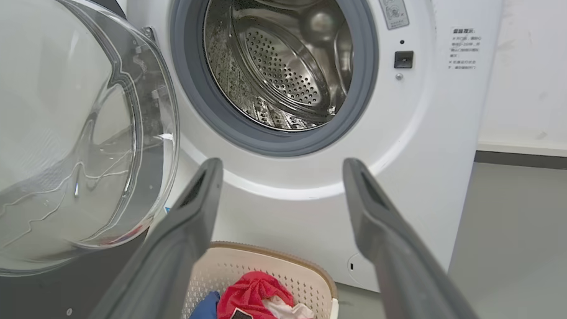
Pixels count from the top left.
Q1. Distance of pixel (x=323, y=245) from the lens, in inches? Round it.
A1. ~24 inches

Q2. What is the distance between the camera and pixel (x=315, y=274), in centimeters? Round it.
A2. ~54 centimeters

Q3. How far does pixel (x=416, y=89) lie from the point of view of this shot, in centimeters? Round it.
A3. ~40 centimeters

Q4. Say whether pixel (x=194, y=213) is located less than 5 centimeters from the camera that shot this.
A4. no

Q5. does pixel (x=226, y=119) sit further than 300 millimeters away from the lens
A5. yes

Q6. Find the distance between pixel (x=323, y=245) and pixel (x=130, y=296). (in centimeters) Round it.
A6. ~56 centimeters

